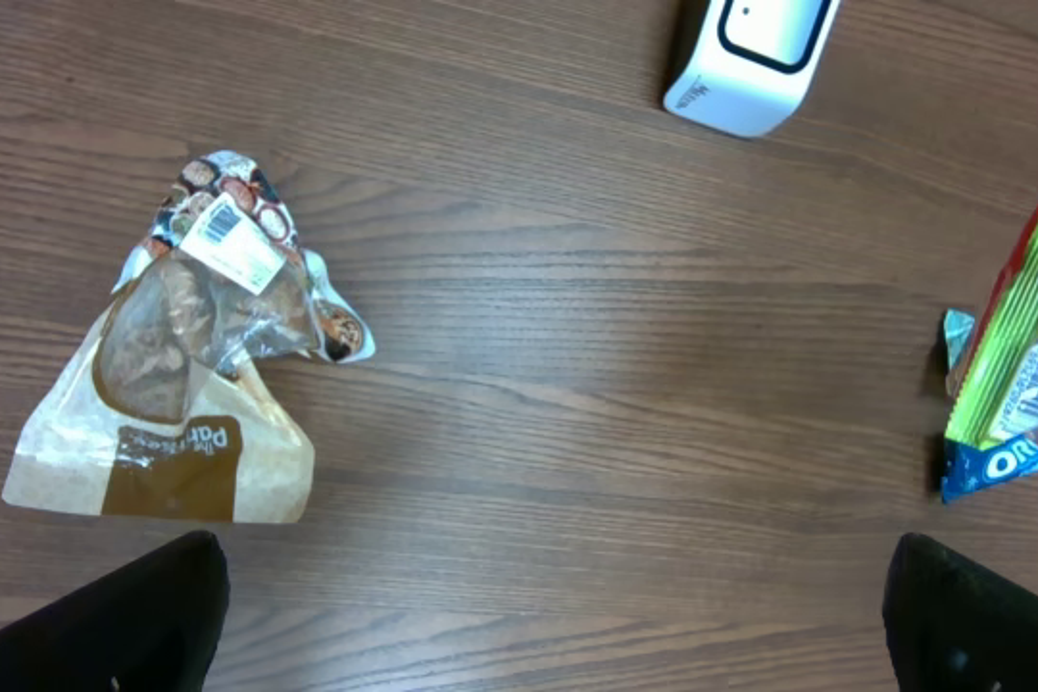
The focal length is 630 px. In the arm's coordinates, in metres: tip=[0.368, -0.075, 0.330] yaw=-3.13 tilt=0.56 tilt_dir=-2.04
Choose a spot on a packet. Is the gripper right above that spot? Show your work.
Packet: pixel (162, 435)
Where the gripper would land: (404, 414)
Offset right in the image ≈ -0.135 m
Offset up in the image ≈ -0.008 m
Image right, in the arm's axes = (cos(yaw), sin(yaw)) = (cos(-3.13), sin(-3.13)) = (-1.000, -0.012)
Image up, in the arm's axes = (-sin(yaw), cos(yaw)) = (0.012, -1.000)
Move = offset right × image right + offset up × image up = -0.135 × (-1.000, -0.012) + (-0.008) × (0.012, -1.000) = (0.135, 0.010) m
Target = tip + move = (0.368, -0.075) + (0.135, 0.010) = (0.503, -0.065) m
Distance to move = √(0.135² + 0.010²) = 0.135 m
Lined up (within 0.02 m)? 0.135 ≥ 0.02, so no
